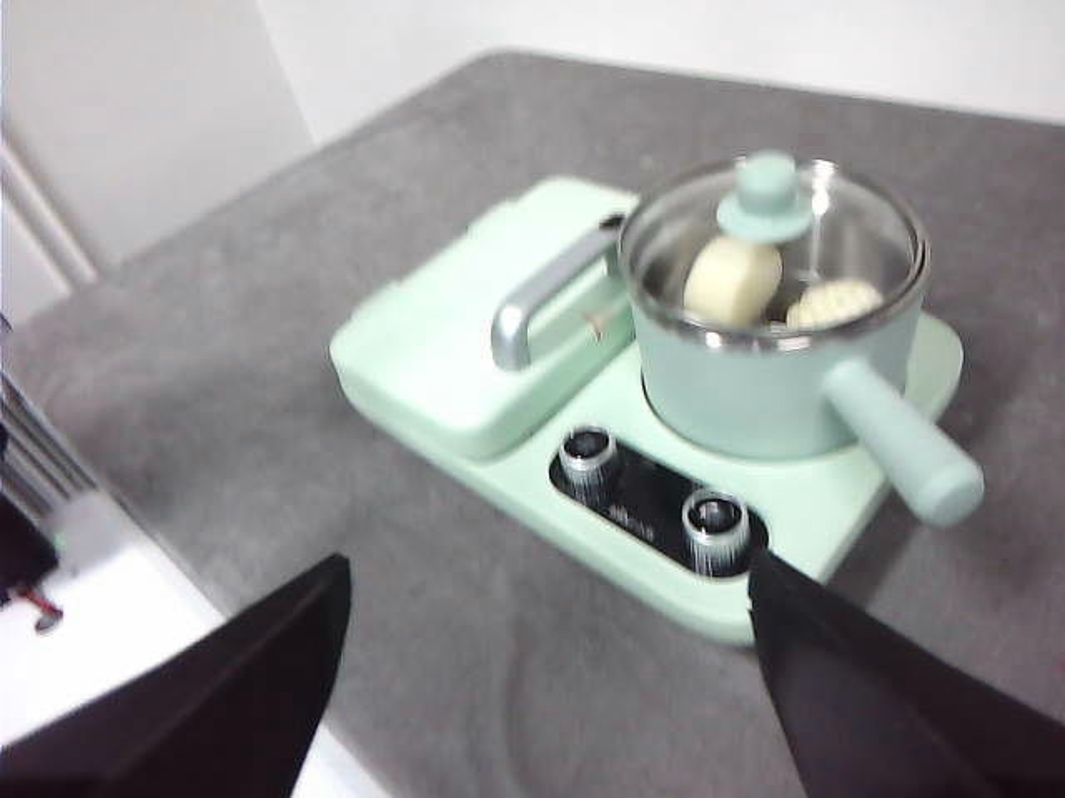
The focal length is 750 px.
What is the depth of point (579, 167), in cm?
80.7
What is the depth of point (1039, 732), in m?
0.072
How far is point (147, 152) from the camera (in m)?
1.362
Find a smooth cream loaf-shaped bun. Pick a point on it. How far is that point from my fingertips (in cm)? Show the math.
Where the fingertips would meet: at (551, 576), depth ≈ 12.3 cm
Smooth cream loaf-shaped bun: at (734, 278), depth ≈ 42.7 cm
Ahead = object depth - fingertip depth = 42.7 - 12.3 = 30.4 cm
Right of the fingertips ≈ 10.6 cm
Down from the fingertips ≈ -9.7 cm
Straight-line distance = sqrt(ahead^2 + right^2 + down^2) = sqrt(30.4^2 + 10.6^2 + (-9.7)^2) = 33.6 cm
